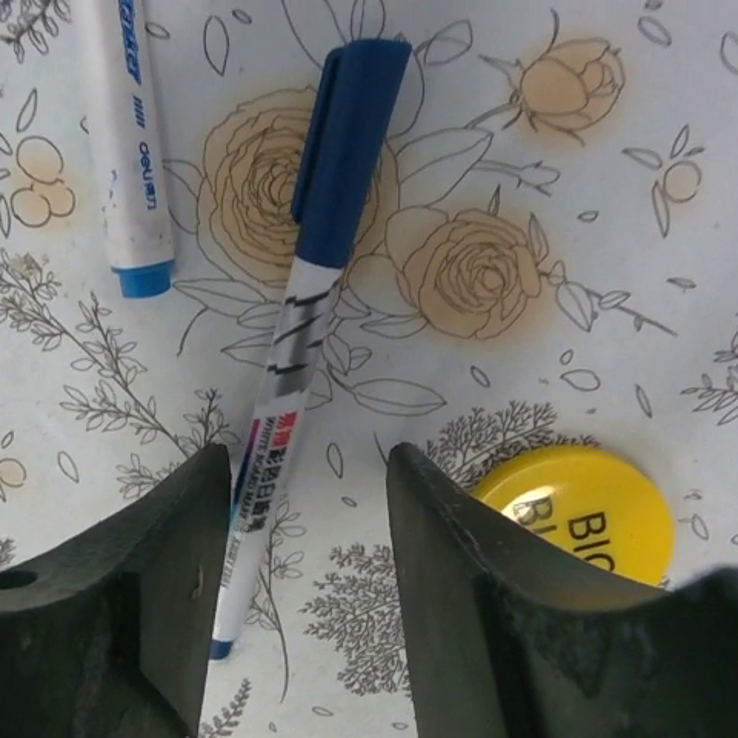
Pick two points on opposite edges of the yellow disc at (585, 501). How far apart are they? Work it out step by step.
True size ~ 4.4 cm
Edges: (507, 462), (672, 544)
Apparent size = sqrt((672 - 507)**2 + (544 - 462)**2) = 184 px
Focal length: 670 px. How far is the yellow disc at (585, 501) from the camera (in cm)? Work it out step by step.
Distance = focal length * true size / apparent size = 670 * 4.4 / 184 = 16.0 cm
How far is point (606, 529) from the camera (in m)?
0.15
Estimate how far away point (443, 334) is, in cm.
14.2
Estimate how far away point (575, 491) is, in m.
0.15
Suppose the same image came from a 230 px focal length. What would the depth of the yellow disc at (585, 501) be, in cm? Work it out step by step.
Distance = focal length * true size / apparent size = 230 * 4.4 / 184 = 5.5 cm
